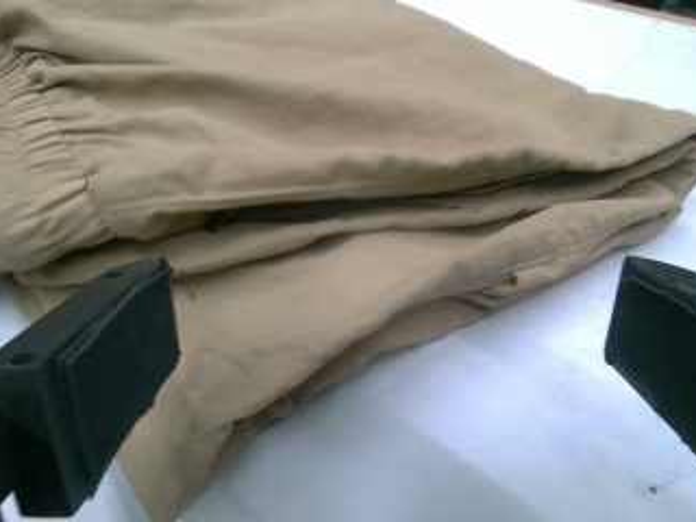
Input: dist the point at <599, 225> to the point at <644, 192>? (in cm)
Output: 3.9 centimeters.
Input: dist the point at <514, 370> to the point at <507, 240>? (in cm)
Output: 3.9 centimeters.
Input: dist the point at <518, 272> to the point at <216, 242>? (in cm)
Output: 9.6 centimeters.
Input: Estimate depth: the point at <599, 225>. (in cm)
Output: 15.8 centimeters.
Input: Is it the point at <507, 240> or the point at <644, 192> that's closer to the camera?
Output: The point at <507, 240>.
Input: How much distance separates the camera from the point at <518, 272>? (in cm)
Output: 14.5 centimeters.
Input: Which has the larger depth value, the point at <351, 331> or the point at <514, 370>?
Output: The point at <514, 370>.
